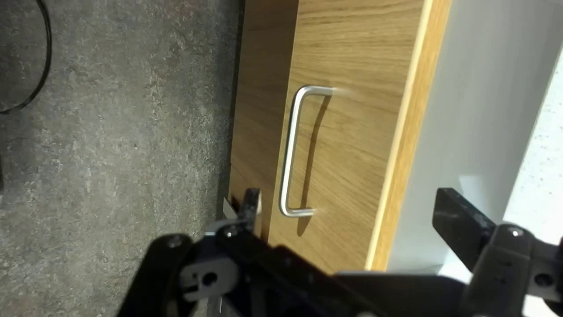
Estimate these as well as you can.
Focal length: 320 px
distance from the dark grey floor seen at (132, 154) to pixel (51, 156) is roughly 191 mm
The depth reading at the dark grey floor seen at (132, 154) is 920 mm.
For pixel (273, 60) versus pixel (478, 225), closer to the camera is pixel (478, 225).
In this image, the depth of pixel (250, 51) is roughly 793 mm.
